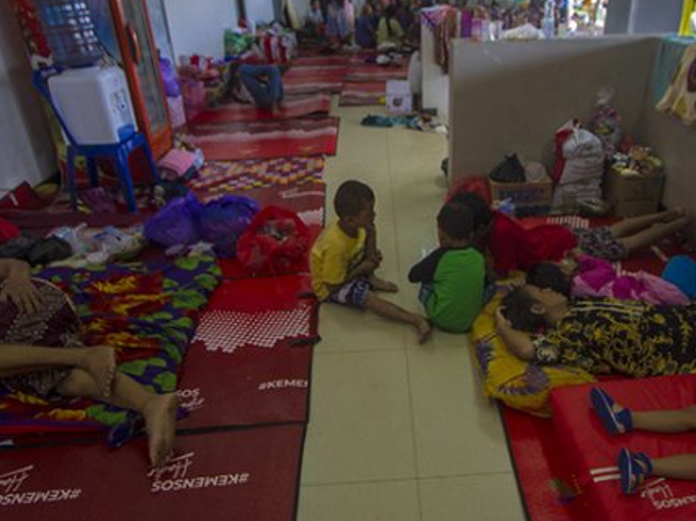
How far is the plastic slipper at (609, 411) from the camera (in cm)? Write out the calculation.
Edges: (589, 397), (633, 428)
Physical size across the view ≈ 18.6 cm
Size in pixels = √((633 - 589)² + (428 - 397)²) = 54 px
Focal length ≈ 530 px
Distance = focal length × physical size / size in pixels = 530 × 18.6 / 54 = 182.6 cm
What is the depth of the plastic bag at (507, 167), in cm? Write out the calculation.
Edges: (488, 175), (526, 175)
Physical size across the view ≈ 26.4 cm
Size in pixels = 526 - 488 = 38 px
Distance = focal length × physical size / size in pixels = 530 × 26.4 / 38 = 368.2 cm
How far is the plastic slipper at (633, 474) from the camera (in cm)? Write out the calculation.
Edges: (628, 449), (628, 495)
Physical size across the view ≈ 14.2 cm
Size in pixels = 495 - 449 = 46 px
Distance = focal length × physical size / size in pixels = 530 × 14.2 / 46 = 163.6 cm
